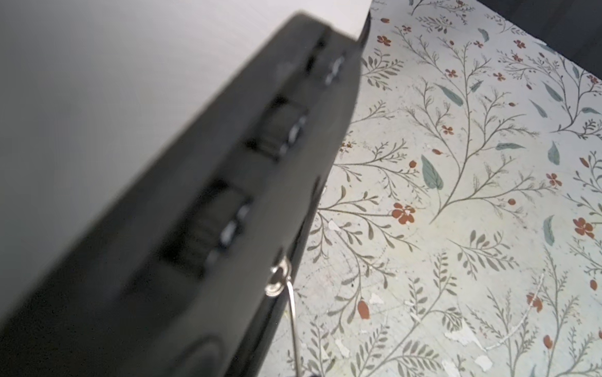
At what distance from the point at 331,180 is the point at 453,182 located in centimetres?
10.5

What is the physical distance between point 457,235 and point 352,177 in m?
0.09

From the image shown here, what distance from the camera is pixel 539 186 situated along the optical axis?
30.5 cm

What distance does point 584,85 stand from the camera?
42.0 centimetres

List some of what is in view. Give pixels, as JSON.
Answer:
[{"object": "thin wire ring", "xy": [293, 321]}]

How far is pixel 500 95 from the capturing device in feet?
1.22

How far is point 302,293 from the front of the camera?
208mm

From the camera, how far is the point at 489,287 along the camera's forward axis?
0.780 ft

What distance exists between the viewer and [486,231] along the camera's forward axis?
264mm

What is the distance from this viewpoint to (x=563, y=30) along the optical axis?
0.50 metres

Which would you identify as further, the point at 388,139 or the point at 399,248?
the point at 388,139

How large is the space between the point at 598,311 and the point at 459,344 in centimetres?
12.2

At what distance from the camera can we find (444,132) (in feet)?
1.04

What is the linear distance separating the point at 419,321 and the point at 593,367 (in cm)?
12.1

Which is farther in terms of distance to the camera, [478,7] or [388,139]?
[478,7]

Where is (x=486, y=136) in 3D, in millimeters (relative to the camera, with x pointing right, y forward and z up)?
(175, 327, 46)

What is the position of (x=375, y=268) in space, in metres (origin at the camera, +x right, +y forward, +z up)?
(0.049, 0.227, -0.050)

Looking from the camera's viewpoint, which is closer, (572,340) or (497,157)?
(572,340)
